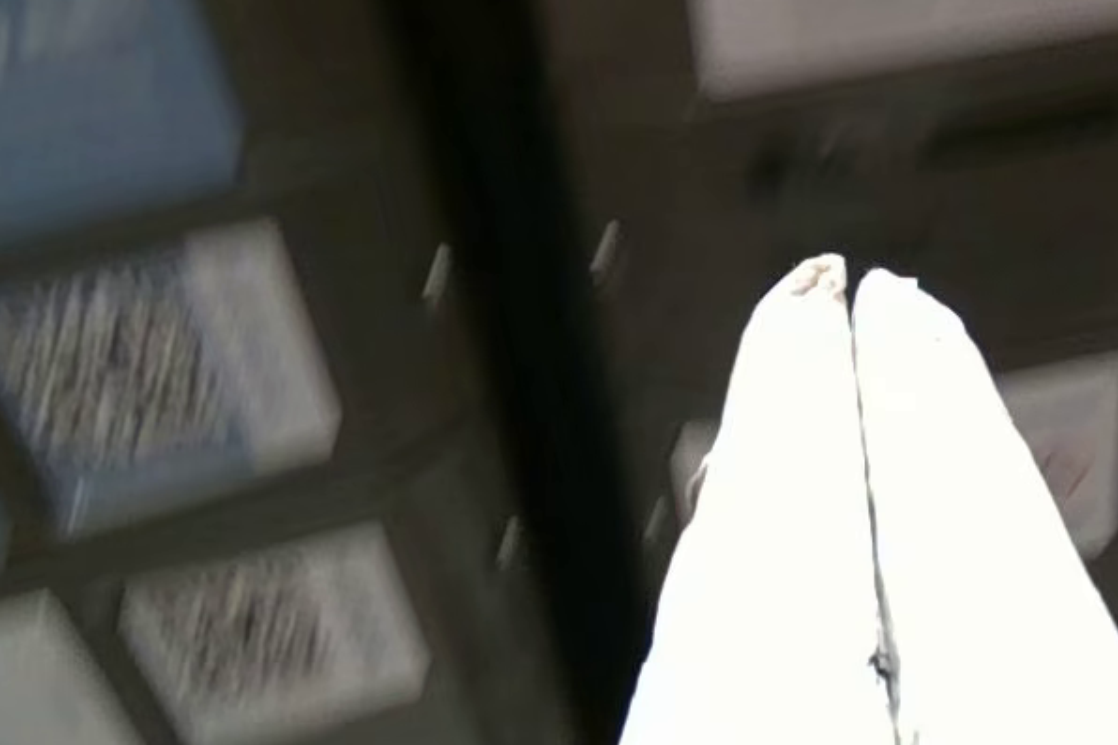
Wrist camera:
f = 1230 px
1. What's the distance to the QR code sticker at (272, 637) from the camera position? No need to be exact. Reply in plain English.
From where the picture was taken, the QR code sticker at (272, 637) is about 0.50 meters away.
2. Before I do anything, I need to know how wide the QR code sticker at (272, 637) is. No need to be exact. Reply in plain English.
A gripper closing on the QR code sticker at (272, 637) needs an opening of about 0.10 meters.
